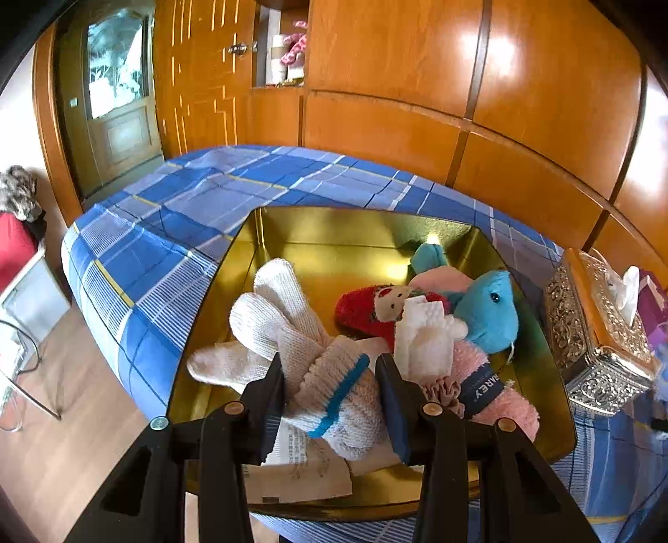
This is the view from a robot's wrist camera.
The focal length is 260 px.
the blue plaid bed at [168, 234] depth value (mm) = 307
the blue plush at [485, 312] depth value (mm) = 176
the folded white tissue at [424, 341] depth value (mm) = 141
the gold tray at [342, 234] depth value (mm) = 298
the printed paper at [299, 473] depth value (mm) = 116
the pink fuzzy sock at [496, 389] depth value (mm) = 145
